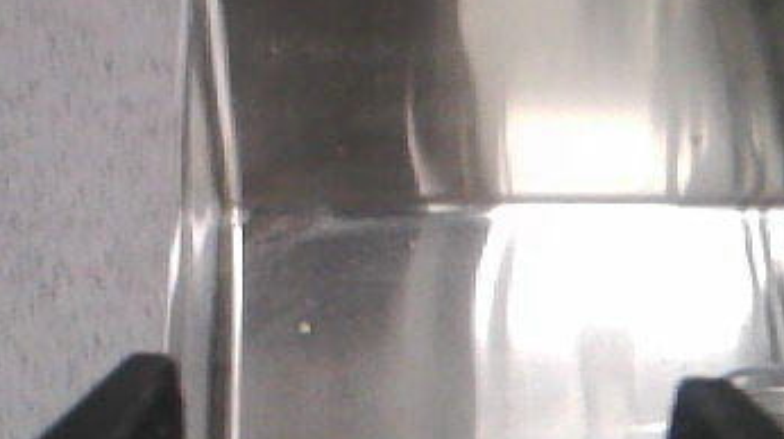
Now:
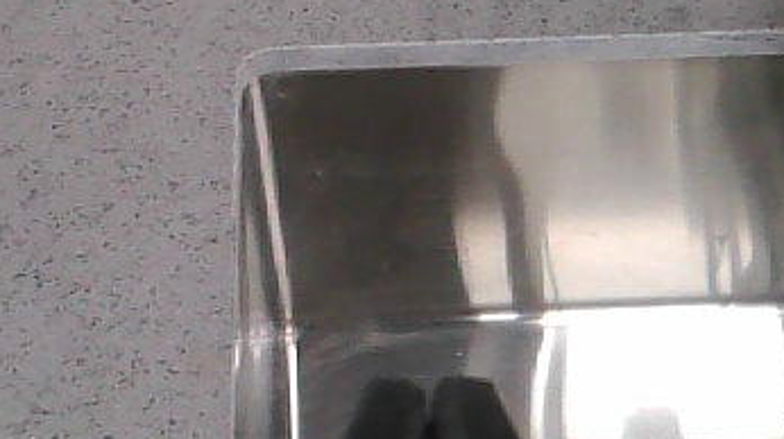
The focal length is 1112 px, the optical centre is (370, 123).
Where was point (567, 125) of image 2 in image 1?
[547, 14]
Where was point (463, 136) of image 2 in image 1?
[433, 19]
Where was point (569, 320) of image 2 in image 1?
[522, 214]
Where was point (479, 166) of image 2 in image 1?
[444, 52]
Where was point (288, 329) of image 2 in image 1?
[235, 210]
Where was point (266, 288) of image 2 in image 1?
[212, 168]
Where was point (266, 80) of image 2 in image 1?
out of view
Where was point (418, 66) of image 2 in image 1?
out of view
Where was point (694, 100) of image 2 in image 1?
out of view
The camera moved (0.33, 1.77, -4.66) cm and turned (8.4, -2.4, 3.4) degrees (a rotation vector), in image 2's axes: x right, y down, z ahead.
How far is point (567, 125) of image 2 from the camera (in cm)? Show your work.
Same point in image 1: (547, 14)
Lens distortion: small
Corrected for the turn = (547, 14) rotated by (-8.4, 2.4, -3.4) degrees = (592, 165)
Shift in y = 165 - 125 = 40 px
Pixels from centre = 165 - 123 = 42 px
Depth = (focal length * move down - pixels from centre * move ahead) / shift = (1112 * 1.77 - 42 * (-4.66)) / 40 = (1968.24 - (-195.72)) / 40 = 2163.96 / 40 = 54.1 cm
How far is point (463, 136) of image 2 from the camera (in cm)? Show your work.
Same point in image 1: (433, 19)
Lens distortion: small
Corrected for the turn = (433, 19) rotated by (-8.4, 2.4, -3.4) degrees = (478, 177)
Shift in y = 177 - 136 = 41 px
Pixels from centre = 177 - 123 = 54 px
Depth = (focal length * move down - pixels from centre * move ahead) / shift = (1112 * 1.77 - 54 * (-4.66)) / 41 = (1968.24 - (-251.64)) / 41 = 2219.88 / 41 = 54.1 cm
